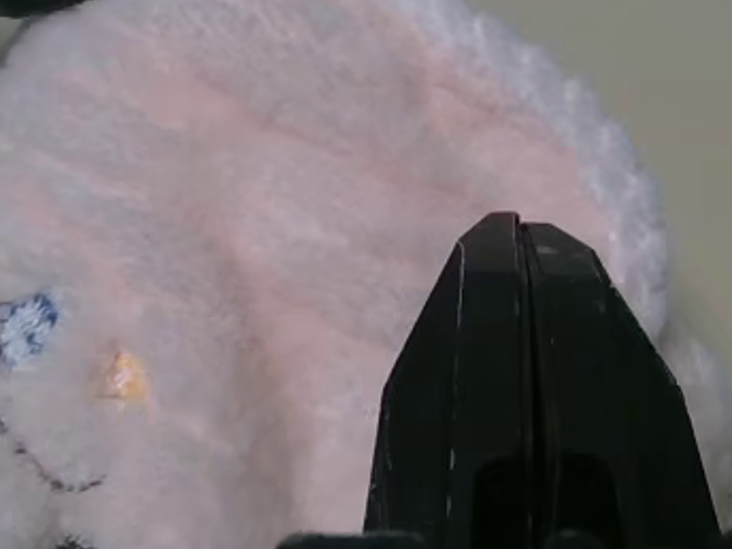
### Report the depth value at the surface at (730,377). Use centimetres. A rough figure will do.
I'd estimate 17 cm.

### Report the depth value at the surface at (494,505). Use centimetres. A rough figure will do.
I'd estimate 10 cm.

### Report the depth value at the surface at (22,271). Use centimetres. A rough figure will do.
I'd estimate 16 cm.

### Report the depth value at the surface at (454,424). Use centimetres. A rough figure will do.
I'd estimate 10 cm.

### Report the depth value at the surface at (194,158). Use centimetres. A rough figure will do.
I'd estimate 17 cm.

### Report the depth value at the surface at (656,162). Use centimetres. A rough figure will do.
I'd estimate 20 cm.

